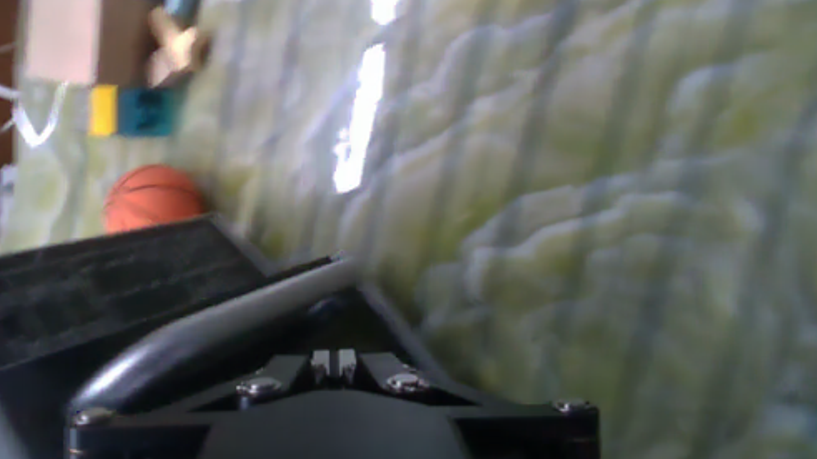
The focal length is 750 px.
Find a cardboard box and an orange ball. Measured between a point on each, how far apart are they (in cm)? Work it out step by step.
Cardboard box: pixel (89, 40), depth ≈ 47.4 cm
Orange ball: pixel (152, 198), depth ≈ 46.5 cm
Offset in the image plane ≈ 10.7 cm
Depth offset = 47.4 - 46.5 = 0.9 cm
Total distance = √(offset in the image plane² + depth offset²) = √(10.7² + 0.9²) = 10.7 cm
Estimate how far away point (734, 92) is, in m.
0.355
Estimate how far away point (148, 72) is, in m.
0.508
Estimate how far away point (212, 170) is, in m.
0.506
